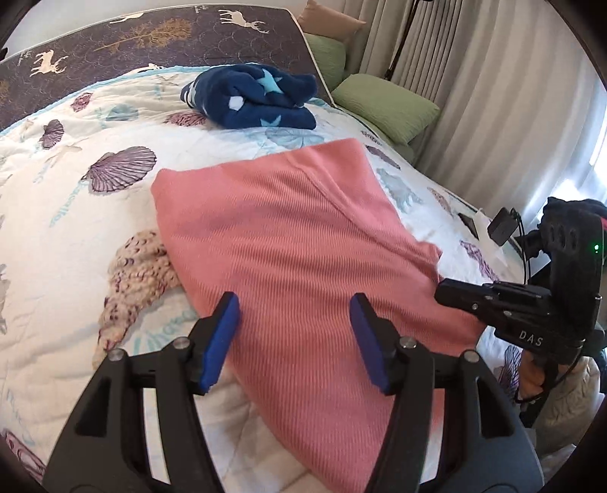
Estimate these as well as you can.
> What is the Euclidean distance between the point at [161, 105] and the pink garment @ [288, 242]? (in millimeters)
The estimated distance from the pink garment @ [288, 242] to the point at [161, 105] is 667 mm.
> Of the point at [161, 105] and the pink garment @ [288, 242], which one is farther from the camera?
Comparing how far the pink garment @ [288, 242] and the point at [161, 105] are from the camera, the farther is the point at [161, 105].
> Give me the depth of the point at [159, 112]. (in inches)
The estimated depth of the point at [159, 112] from the camera is 20.6 in.
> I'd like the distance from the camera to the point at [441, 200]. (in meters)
The range from the camera to the point at [441, 200] is 0.477 m.
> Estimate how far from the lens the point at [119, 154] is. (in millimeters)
The point at [119, 154] has a depth from the camera of 245 mm.
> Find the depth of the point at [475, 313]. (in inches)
The distance from the camera to the point at [475, 313] is 5.2 in.
